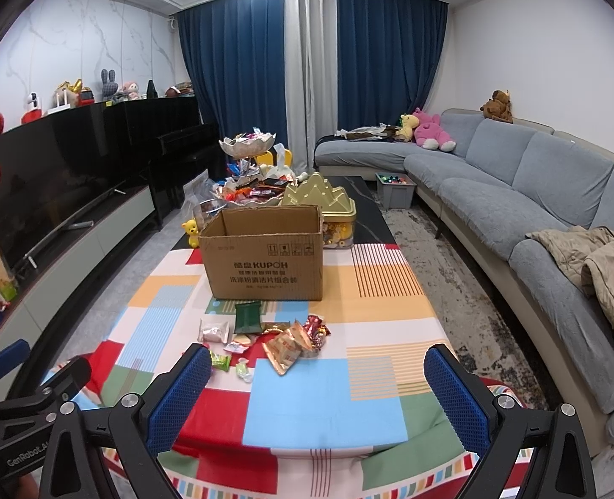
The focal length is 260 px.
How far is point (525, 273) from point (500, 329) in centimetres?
33.0

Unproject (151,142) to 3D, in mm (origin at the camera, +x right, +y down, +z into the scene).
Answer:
(-1158, -812, 1578)

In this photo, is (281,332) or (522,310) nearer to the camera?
(281,332)

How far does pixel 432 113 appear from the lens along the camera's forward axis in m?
2.516

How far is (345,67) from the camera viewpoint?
7.599 ft

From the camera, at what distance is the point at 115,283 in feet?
4.309

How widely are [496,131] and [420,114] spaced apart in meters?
1.053

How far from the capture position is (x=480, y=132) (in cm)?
169.7

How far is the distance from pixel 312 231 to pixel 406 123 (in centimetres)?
243.7

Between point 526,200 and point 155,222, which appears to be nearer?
point 526,200

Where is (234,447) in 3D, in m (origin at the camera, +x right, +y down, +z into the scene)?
(-0.105, 0.272, 0.275)

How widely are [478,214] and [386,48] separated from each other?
2.380 metres

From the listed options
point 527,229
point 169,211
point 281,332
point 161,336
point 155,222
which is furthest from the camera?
point 169,211

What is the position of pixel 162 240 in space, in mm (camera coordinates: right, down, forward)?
(-1086, -84, 1750)

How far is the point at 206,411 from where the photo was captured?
12.57 inches

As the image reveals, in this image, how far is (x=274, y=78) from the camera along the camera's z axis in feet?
7.741

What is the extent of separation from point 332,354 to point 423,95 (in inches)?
120.73

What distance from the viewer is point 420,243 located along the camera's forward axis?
1.482 meters

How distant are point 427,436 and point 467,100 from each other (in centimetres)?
306.0

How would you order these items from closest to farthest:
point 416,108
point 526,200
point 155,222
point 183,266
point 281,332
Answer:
1. point 281,332
2. point 183,266
3. point 526,200
4. point 155,222
5. point 416,108

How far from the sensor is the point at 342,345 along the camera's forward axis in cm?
42.6

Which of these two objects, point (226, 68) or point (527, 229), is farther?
point (226, 68)

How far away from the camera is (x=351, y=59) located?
7.410 feet
